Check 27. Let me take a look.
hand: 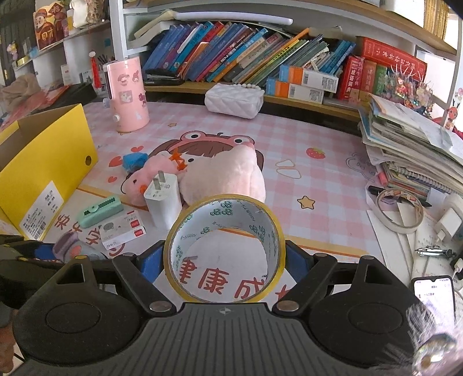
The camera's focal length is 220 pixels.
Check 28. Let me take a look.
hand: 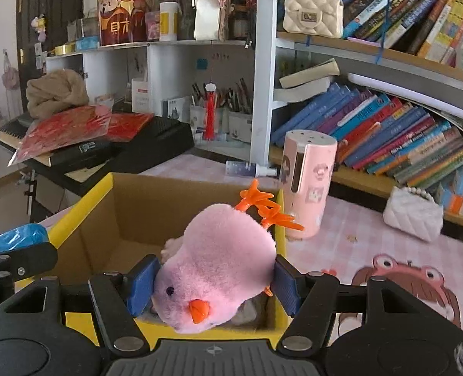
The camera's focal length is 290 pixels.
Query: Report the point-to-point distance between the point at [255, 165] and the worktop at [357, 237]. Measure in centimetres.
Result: Around 27.6 centimetres.
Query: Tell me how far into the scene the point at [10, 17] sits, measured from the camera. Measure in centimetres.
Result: Around 151.7 centimetres.
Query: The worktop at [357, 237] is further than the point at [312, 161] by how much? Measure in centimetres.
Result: Around 7.1 centimetres.
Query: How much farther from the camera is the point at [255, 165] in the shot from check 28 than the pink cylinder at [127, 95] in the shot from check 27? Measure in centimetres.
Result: 25.7 centimetres.
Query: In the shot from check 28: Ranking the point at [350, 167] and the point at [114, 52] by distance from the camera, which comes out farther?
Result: The point at [114, 52].
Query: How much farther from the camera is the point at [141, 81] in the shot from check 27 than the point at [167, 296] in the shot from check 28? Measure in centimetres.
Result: 27.5 centimetres.
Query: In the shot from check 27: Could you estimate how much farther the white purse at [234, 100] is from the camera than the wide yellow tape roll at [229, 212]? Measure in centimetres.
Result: Around 27.6 centimetres.
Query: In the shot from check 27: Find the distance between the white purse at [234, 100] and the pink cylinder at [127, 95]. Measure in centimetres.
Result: Around 22.5 centimetres.
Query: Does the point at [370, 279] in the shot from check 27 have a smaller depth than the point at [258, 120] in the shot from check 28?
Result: Yes.
